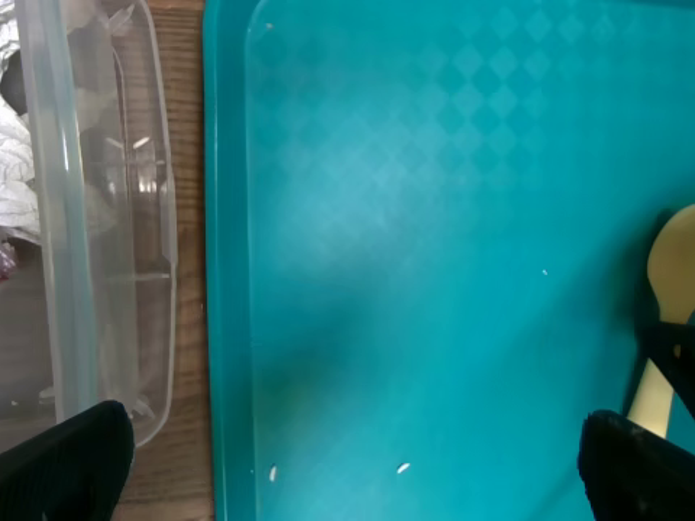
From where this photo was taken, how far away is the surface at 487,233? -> Approximately 22.4 cm.
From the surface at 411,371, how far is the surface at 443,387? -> Approximately 1.9 cm.
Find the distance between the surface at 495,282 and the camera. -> Approximately 22.7 cm.
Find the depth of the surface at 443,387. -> Approximately 22.7 cm.
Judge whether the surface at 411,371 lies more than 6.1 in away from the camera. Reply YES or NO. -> YES.
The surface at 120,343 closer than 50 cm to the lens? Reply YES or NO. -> YES.
